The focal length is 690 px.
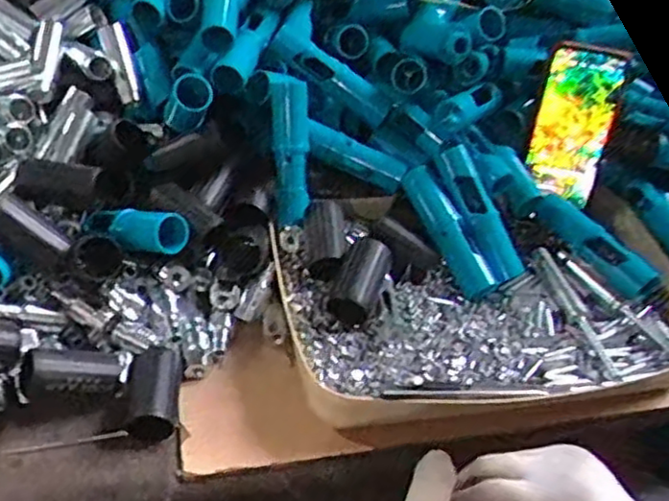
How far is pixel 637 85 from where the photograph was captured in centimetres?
64.3

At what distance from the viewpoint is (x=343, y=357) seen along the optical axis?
1.616ft

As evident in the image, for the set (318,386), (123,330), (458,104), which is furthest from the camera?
(458,104)

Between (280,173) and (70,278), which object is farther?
(280,173)

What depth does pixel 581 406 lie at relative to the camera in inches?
20.43

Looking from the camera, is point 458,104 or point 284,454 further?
point 458,104

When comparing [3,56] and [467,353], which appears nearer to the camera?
[467,353]

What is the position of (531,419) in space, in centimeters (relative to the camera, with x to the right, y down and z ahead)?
(14.6, 12.6, 51.3)

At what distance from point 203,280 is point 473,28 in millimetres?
313

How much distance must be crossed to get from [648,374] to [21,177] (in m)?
0.498

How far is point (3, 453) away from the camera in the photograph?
474 millimetres

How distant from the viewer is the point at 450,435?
514 millimetres

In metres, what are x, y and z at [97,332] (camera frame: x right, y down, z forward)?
(-0.181, 0.063, 0.527)

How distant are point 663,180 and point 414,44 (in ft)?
0.883

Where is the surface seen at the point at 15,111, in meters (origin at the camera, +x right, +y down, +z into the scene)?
(-0.259, -0.113, 0.562)

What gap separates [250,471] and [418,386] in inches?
5.16

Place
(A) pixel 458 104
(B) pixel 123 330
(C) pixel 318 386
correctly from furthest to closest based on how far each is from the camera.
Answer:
(A) pixel 458 104 > (B) pixel 123 330 > (C) pixel 318 386

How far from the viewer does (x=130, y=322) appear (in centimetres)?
53.3

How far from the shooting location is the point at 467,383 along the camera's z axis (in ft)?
1.603

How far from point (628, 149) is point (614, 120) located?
0.032m

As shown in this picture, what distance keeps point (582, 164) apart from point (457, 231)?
161 mm

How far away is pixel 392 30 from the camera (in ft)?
2.071

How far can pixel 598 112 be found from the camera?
2.036 feet
